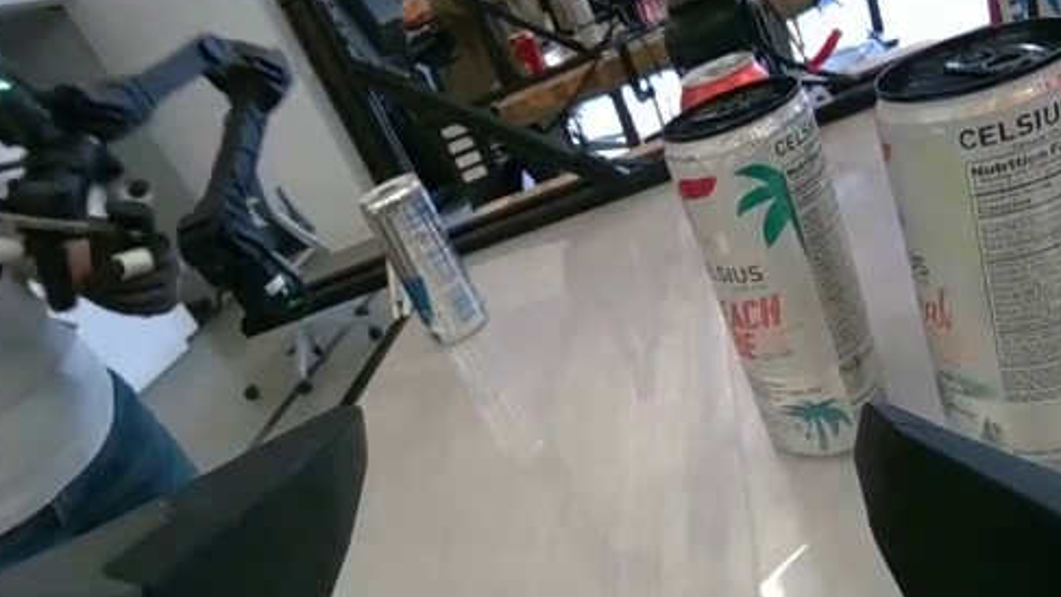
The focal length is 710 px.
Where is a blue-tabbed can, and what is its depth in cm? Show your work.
Pixel: (397, 205)
Opposite edges: (386, 184), (463, 338)
Size in pixels = sqrt((463 - 386)**2 + (338 - 184)**2) = 172 px
Actual size ~ 14.6 cm
Depth = focal length * actual size / size in pixels = 710 * 14.6 / 172 = 60.3 cm
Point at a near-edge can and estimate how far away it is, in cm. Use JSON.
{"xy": [988, 99], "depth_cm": 19.7}
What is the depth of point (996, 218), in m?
0.213
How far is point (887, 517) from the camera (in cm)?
9.7
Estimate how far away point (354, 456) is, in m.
0.101
